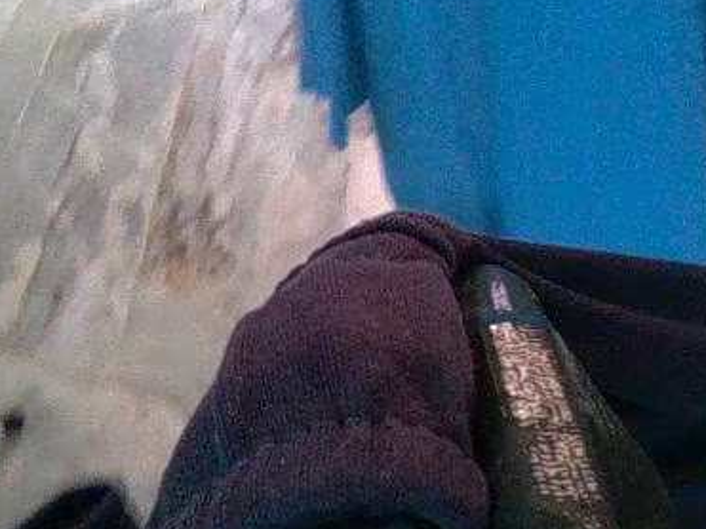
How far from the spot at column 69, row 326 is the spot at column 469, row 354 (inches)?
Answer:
42.5 in
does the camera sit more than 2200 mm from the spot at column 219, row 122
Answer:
nope
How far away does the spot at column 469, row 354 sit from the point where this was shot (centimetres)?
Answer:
The camera is 7.0 cm from the spot at column 469, row 354.
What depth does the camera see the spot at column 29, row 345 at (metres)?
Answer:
That's 1.064 m.
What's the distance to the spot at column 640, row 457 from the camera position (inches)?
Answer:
The camera is 2.5 in from the spot at column 640, row 457.
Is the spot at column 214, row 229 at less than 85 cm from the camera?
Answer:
nope
